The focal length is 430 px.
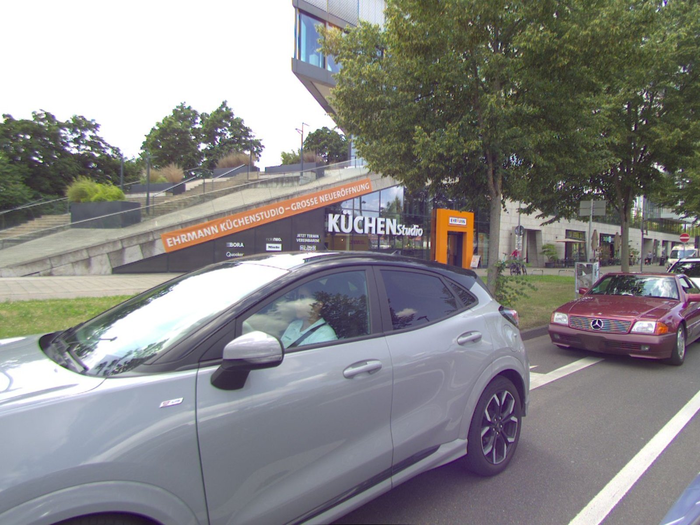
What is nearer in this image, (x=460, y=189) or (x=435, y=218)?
(x=460, y=189)

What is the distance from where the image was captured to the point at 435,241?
29.5 metres

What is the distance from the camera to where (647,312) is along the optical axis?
20.1ft

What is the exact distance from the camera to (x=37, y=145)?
3647 cm

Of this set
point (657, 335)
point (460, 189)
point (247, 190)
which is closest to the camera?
point (657, 335)

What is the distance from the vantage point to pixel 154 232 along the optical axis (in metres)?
18.5

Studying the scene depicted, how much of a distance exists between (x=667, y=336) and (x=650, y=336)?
0.21 m

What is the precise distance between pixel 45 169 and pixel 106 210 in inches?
920

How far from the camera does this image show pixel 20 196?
34.9 meters

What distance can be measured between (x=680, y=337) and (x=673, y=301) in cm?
87

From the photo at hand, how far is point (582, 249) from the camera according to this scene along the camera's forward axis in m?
43.5

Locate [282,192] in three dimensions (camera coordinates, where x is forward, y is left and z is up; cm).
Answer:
(2317, 357, 358)

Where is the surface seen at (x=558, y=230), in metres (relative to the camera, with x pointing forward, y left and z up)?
(42.10, -20.61, 3.06)

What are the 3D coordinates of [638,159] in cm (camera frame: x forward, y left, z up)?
(1761, -1201, 412)

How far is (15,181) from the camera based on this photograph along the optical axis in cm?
3533

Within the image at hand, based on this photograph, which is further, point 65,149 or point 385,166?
point 65,149

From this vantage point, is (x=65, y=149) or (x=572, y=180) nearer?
(x=572, y=180)

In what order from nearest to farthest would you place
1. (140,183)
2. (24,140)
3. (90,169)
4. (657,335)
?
1. (657,335)
2. (140,183)
3. (24,140)
4. (90,169)

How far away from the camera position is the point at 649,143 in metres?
14.2

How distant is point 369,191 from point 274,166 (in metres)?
6.67

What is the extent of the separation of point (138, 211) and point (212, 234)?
12.8 ft

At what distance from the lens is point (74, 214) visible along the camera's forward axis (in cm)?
2174

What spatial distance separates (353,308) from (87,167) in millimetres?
49936
